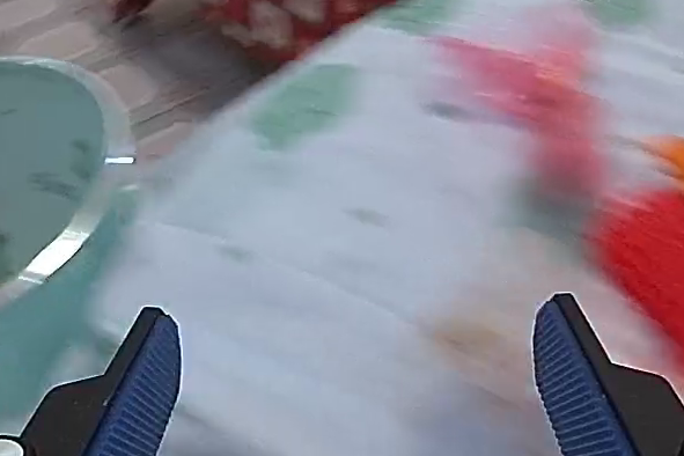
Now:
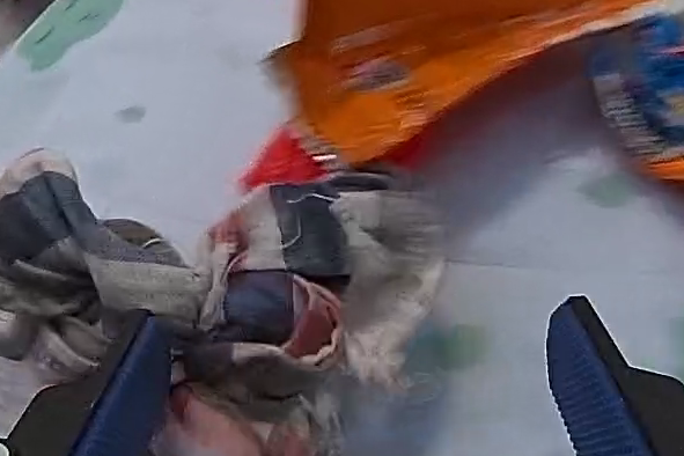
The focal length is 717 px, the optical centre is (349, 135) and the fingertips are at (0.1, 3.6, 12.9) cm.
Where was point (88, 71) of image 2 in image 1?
[321, 164]
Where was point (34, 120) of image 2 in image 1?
[272, 198]
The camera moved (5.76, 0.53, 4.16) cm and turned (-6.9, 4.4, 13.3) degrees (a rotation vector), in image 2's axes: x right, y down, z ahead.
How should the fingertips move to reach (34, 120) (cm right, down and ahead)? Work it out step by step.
In image 1: (272, 198)
Lens distortion: too large to triangulate
Depth ≈ 22.2 cm
Right of the camera ≈ -10.5 cm
Down from the camera ≈ -0.5 cm
From the fingertips = (right, down, depth) − fingertips = (-10.5, -0.5, 22.2) − (0.1, 3.6, 12.9) = (-10.6, -4.1, 9.3) cm
Between the fingers? no
